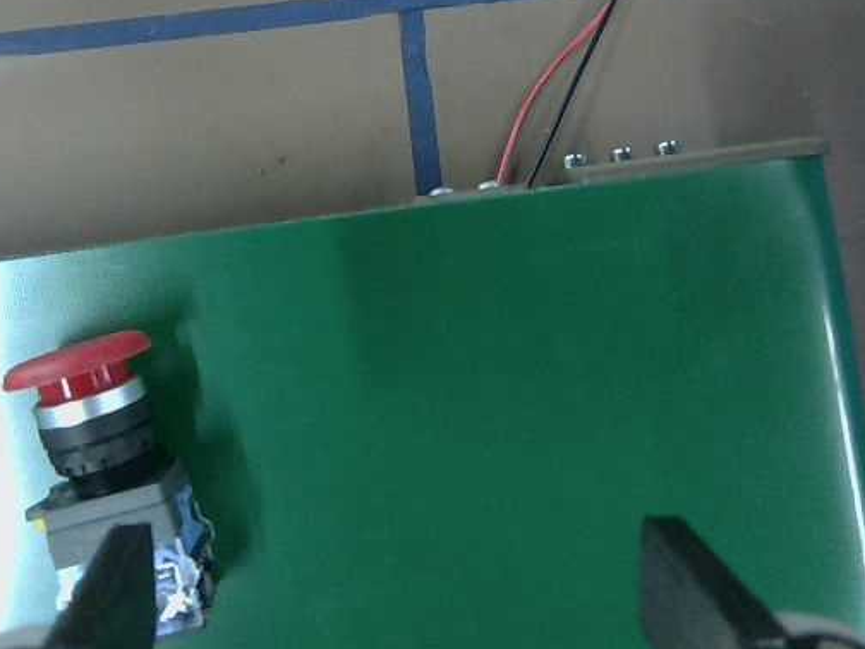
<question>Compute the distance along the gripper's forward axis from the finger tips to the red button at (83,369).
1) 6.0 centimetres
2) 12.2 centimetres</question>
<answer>1</answer>
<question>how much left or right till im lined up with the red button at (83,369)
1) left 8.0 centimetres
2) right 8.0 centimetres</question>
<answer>1</answer>
